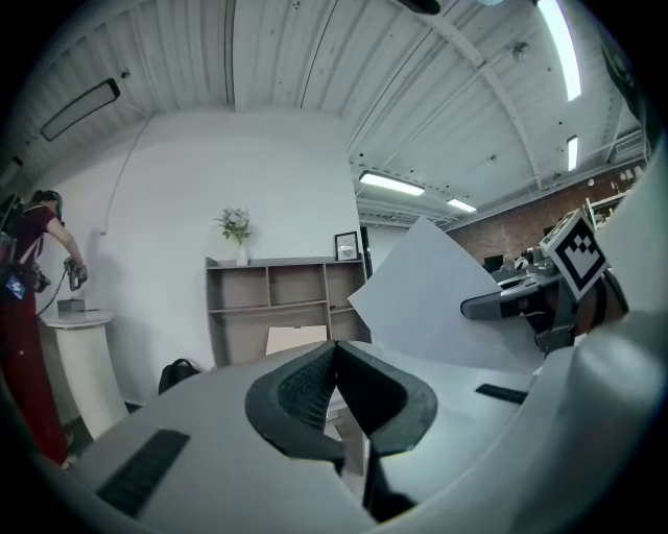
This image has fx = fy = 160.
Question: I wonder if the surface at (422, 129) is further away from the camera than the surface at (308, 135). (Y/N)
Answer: Y

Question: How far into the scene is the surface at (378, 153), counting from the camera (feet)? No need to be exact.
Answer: 7 feet

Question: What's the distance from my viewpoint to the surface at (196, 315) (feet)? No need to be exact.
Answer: 2 feet

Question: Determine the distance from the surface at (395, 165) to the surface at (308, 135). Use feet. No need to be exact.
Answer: 6 feet

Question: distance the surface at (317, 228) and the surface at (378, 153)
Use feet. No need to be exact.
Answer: 7 feet

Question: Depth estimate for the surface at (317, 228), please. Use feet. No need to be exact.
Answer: 4 feet

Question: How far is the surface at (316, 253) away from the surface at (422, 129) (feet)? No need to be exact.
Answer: 8 feet

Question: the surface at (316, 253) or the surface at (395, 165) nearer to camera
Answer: the surface at (316, 253)

